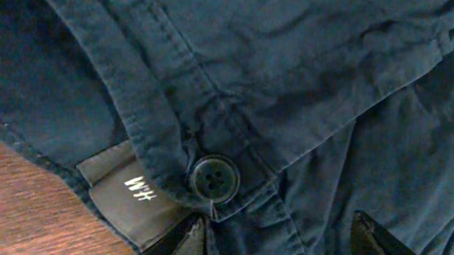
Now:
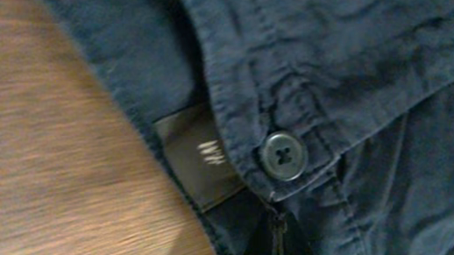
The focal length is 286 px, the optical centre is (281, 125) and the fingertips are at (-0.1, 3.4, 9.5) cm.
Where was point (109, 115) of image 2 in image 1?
[24, 169]
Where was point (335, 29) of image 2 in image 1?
[260, 46]
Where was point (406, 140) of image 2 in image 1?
[350, 151]
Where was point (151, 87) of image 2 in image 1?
[58, 135]
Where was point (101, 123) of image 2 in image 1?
[15, 179]
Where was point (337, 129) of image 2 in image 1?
[273, 147]
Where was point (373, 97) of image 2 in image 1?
[312, 111]
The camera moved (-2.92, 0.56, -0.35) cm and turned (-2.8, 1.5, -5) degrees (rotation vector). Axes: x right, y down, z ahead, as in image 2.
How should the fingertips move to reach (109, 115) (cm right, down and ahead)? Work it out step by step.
Match in image 1: (24, 169)
Lens distortion: small
Without the rotation = (24, 169) rotated by (2.8, -1.5, 5) degrees = (9, 132)
Shift in x = 9 - 109 = -100 px
Pixels from centre = 9 - 281 = -272 px
Depth = (focal length * move right - pixels from centre * move ahead) / shift = (286 * (-2.92) - (-272) * (-0.35)) / (-100) = (-835.12 - 95.2) / (-100) = -930.32 / (-100) = 9.3 cm
Right of the camera = (x - centre x) * depth / focal length = (109 - 281) * 9.3 / 286 = -5.6 cm
Down from the camera = (y - centre y) * depth / focal length = (115 - 125) * 9.3 / 286 = -0.3 cm
Offset = (right, down, depth) - fingertips = (-5.6, -0.3, 9.3) - (-0.1, 3.4, 9.5) = (-5.5, -3.7, -0.2) cm
Between the fingers? no
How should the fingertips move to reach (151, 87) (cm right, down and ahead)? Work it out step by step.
Match in image 1: (58, 135)
Lens distortion: small
Without the rotation = (58, 135) rotated by (2.8, -1.5, 5) degrees = (46, 101)
Shift in x = 46 - 151 = -105 px
Pixels from centre = 46 - 281 = -235 px
Depth = (focal length * move right - pixels from centre * move ahead) / shift = (286 * (-2.92) - (-235) * (-0.35)) / (-105) = (-835.12 - 82.25) / (-105) = -917.37 / (-105) = 8.7 cm
Right of the camera = (x - centre x) * depth / focal length = (151 - 281) * 8.7 / 286 = -4.0 cm
Down from the camera = (y - centre y) * depth / focal length = (87 - 125) * 8.7 / 286 = -1.2 cm
Offset = (right, down, depth) - fingertips = (-4.0, -1.2, 8.7) - (-0.1, 3.4, 9.5) = (-3.9, -4.6, -0.8) cm
Between the fingers? no
